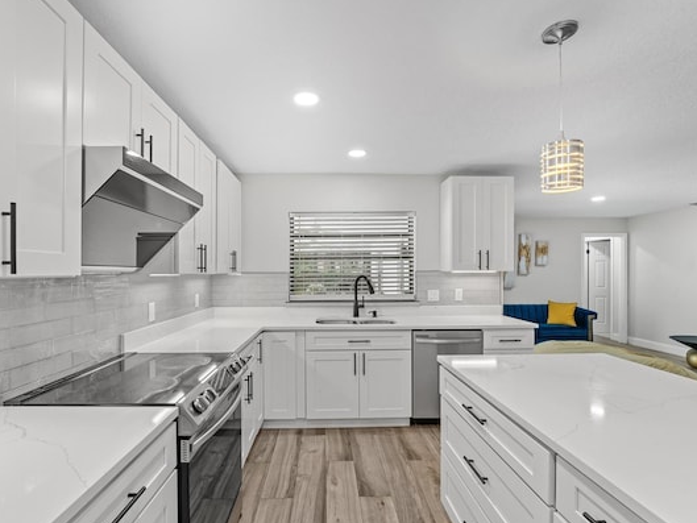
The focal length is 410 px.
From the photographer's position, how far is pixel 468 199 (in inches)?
161

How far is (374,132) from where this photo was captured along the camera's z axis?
3083mm

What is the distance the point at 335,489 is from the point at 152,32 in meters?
2.69

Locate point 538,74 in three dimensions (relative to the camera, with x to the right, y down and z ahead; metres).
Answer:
(1.01, -1.00, 2.24)

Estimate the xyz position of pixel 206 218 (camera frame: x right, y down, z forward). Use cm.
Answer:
(-104, -32, 294)

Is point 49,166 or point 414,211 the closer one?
point 49,166

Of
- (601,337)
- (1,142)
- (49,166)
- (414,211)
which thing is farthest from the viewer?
(601,337)

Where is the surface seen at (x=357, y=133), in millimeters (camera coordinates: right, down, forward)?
(65, -966, 3101)

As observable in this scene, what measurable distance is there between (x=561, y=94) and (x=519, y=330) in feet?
6.74

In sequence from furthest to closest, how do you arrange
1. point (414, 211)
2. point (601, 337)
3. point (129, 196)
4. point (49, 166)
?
point (601, 337)
point (414, 211)
point (129, 196)
point (49, 166)

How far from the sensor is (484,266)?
4094 millimetres

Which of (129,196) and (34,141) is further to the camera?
(129,196)

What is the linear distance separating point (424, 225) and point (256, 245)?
1795 mm

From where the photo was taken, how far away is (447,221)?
13.7 ft

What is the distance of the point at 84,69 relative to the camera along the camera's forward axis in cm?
141

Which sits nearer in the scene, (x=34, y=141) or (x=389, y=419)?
(x=34, y=141)

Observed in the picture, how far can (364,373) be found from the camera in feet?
11.9

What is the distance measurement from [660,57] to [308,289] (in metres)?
3.29

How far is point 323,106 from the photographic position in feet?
8.44

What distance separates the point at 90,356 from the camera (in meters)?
2.01

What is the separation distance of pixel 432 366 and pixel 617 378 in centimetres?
201

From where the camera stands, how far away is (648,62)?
6.99 feet

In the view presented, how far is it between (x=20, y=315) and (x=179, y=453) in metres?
0.84
